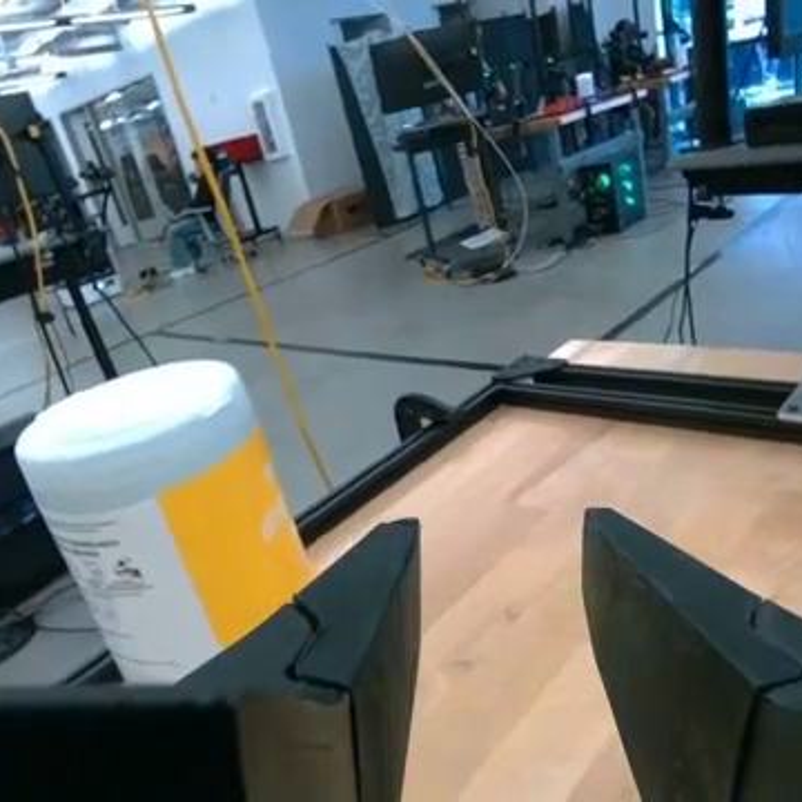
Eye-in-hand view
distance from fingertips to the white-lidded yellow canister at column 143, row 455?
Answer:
Approximately 229 mm.
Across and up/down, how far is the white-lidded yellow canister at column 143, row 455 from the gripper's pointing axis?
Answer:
Left 129 mm / down 65 mm.
